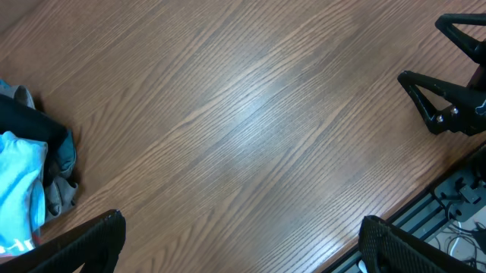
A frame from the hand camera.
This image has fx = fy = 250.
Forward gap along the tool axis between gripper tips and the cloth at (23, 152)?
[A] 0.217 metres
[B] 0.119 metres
[A] 0.217 metres
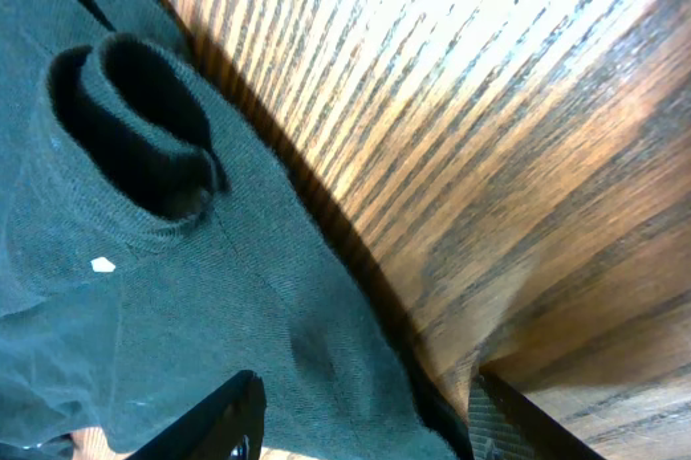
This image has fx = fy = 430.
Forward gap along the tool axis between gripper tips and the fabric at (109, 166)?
0.011 metres
